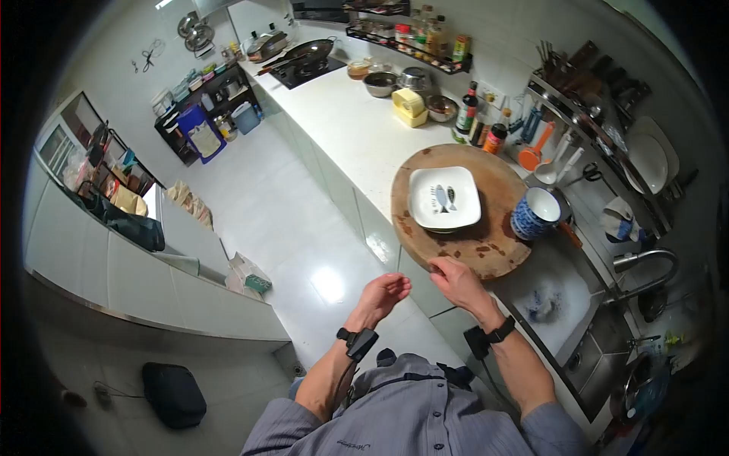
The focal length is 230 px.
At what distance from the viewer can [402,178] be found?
709mm

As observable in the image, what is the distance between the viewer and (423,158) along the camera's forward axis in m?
0.742

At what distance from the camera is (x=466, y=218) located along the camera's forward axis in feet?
1.888

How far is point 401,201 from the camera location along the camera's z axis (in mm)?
686

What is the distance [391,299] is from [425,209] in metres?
0.253

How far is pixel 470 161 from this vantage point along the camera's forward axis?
2.351 feet

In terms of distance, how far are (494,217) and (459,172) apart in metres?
0.174

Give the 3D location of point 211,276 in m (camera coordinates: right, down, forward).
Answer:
(-0.984, 0.239, 1.097)

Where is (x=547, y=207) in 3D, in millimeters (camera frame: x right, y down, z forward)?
(464, -78, 522)

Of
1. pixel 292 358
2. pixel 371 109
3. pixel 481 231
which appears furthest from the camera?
pixel 292 358

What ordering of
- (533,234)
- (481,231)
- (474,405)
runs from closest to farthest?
(474,405)
(533,234)
(481,231)

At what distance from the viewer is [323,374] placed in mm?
385

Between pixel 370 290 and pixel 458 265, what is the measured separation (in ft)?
0.649

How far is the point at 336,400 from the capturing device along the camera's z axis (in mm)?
368

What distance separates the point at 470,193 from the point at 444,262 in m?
0.255

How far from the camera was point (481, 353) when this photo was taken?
15.57 inches

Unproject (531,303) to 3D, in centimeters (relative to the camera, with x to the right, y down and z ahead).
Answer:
(55.6, 24.9, 70.1)

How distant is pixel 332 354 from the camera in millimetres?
410

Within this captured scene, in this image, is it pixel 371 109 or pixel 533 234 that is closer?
pixel 533 234

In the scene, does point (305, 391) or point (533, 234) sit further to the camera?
point (533, 234)

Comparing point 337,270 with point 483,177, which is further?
point 337,270

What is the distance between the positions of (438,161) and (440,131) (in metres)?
0.249

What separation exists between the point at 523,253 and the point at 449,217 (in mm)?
263
